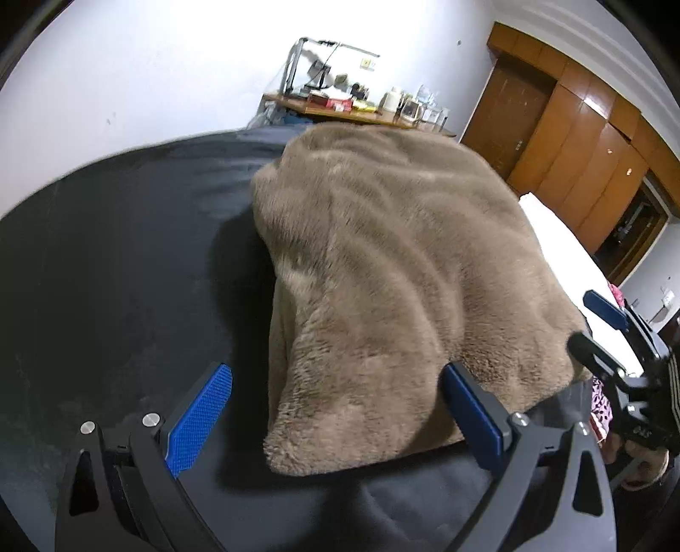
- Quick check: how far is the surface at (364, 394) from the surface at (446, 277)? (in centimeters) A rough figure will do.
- Around 7 cm
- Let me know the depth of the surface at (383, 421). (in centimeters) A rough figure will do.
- Around 9 cm
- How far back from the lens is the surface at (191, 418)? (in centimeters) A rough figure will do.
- Around 7 cm
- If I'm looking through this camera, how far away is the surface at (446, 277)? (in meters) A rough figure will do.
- Around 0.12 m
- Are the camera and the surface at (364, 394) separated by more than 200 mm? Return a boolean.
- False
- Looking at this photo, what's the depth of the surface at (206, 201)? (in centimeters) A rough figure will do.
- Around 22 cm
